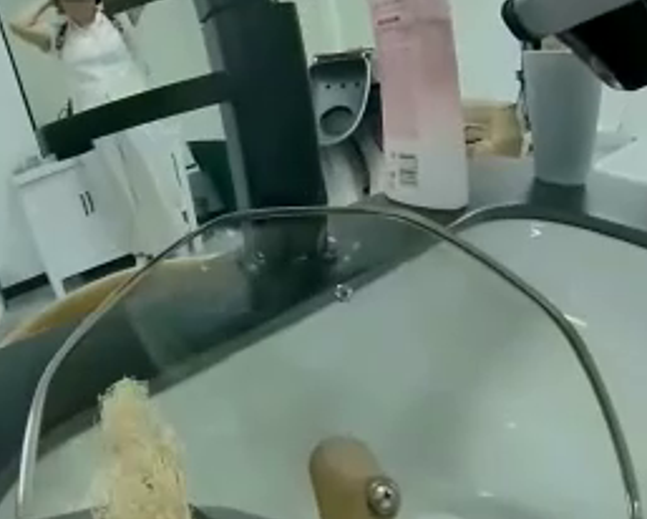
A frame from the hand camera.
1. How far into the scene is the black faucet at column 245, row 81, counting from the camera?
Approx. 20 cm
2. What's nearer the camera in this picture, the surface at column 61, row 59 or the surface at column 142, row 243?
The surface at column 61, row 59
3. depth of the surface at column 56, row 86
Approx. 203 cm
4. Depth of the surface at column 215, row 84 from the viewer?
Approx. 19 cm
